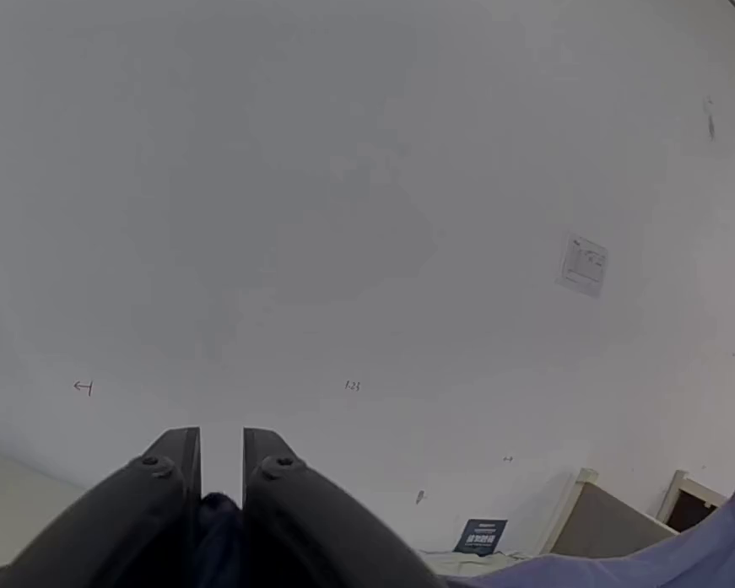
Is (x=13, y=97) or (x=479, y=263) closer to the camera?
(x=13, y=97)

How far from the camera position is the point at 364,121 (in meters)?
1.178

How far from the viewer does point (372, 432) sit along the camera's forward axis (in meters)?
1.296

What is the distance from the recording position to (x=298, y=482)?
0.286ft

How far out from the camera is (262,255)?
112.4 cm

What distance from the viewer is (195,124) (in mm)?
1020

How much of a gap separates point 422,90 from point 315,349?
2.432ft

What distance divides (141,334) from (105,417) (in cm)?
23.6

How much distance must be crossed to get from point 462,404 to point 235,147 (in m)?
0.951

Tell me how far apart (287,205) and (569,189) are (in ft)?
3.018

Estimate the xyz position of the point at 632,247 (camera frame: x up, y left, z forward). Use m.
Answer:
(0.130, -0.973, 1.611)

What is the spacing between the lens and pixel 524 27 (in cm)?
135.3

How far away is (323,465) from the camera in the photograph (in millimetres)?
1256

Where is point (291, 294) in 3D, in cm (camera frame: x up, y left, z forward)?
(-0.3, 18.4, 116.3)

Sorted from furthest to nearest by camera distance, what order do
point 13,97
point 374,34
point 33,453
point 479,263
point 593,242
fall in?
point 593,242 > point 479,263 > point 374,34 > point 33,453 > point 13,97

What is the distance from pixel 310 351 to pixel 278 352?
80 millimetres

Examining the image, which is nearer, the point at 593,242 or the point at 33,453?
the point at 33,453

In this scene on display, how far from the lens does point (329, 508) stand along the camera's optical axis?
0.080 meters

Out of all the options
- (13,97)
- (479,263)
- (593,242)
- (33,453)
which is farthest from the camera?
(593,242)

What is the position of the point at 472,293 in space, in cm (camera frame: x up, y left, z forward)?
(-0.2, -30.0, 135.8)

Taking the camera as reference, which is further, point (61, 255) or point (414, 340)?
point (414, 340)

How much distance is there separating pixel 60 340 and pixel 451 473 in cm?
116.0

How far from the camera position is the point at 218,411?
1132mm
